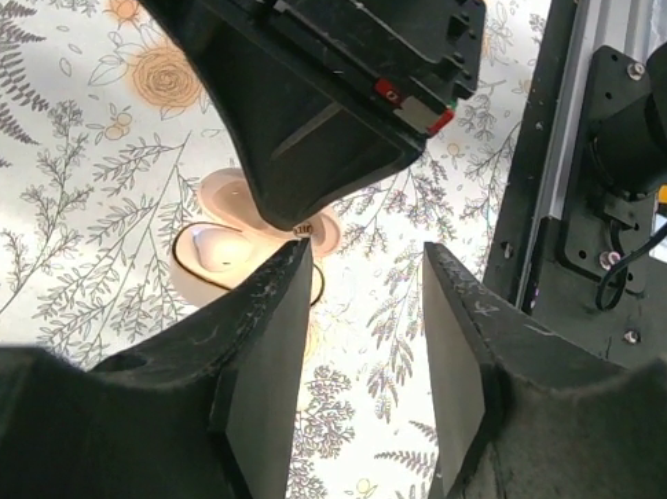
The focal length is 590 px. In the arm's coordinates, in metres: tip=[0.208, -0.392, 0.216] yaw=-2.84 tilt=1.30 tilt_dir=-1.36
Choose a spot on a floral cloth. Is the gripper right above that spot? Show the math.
Floral cloth: at (7, 139)
Where the gripper would land: (248, 354)
Offset right in the picture ≈ -0.142 m
Offset up in the picture ≈ 0.106 m
Picture right, in the arm's axes = (cos(yaw), sin(yaw)) = (cos(-2.84), sin(-2.84)) = (-0.955, -0.297)
Picture up, in the arm's axes = (-sin(yaw), cos(yaw)) = (0.297, -0.955)
Move = offset right × picture right + offset up × picture up = -0.142 × (-0.955, -0.297) + 0.106 × (0.297, -0.955) = (0.167, -0.059) m
New position = tip + move = (0.208, -0.392) + (0.167, -0.059) = (0.375, -0.451) m
Distance to move = √(0.167² + (-0.059)²) = 0.177 m
Lined up (within 0.02 m)? 0.177 ≥ 0.02, so no
